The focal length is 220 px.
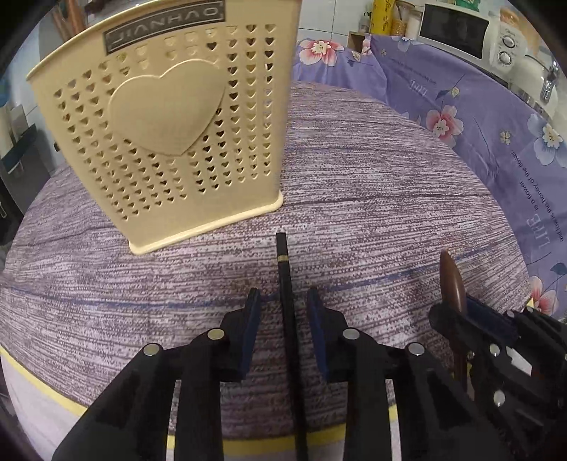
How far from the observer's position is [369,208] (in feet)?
0.580

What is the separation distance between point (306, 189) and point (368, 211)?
58mm

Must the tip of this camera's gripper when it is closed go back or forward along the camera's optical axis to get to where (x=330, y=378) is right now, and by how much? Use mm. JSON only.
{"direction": "back", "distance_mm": 66}

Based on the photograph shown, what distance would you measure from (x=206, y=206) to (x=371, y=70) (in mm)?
760

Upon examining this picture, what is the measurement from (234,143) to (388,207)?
0.142m

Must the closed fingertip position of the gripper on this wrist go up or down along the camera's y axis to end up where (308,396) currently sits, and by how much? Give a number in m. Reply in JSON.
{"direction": "down", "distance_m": 0.052}

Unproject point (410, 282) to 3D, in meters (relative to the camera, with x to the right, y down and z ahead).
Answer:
(0.093, 0.033, 0.138)

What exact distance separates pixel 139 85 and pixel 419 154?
31.7 centimetres

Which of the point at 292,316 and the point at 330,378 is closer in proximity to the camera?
the point at 330,378

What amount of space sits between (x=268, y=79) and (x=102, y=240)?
18.6 centimetres

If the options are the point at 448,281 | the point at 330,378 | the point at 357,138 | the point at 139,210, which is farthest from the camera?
the point at 357,138

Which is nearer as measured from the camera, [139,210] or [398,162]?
[139,210]

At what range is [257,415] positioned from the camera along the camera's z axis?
0.088m

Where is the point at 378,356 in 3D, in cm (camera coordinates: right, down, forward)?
(3.4, 4.2, 6.4)

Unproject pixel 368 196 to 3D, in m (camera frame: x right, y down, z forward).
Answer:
(0.077, -0.037, 0.185)

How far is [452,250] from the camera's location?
15.5cm

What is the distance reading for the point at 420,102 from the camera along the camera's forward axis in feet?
1.708

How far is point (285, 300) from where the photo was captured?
0.127m

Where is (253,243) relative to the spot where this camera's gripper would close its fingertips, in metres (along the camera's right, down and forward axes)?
(-0.021, -0.031, 0.023)

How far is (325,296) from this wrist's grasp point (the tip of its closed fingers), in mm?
27

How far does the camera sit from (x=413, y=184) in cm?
20.3

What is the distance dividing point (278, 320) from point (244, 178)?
0.092 metres

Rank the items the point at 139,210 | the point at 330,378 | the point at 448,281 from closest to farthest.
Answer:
the point at 330,378 → the point at 448,281 → the point at 139,210

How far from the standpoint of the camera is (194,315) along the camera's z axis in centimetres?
12.1

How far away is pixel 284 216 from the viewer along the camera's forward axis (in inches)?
6.65

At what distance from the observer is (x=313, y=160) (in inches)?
8.47

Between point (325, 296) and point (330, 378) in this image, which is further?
point (325, 296)
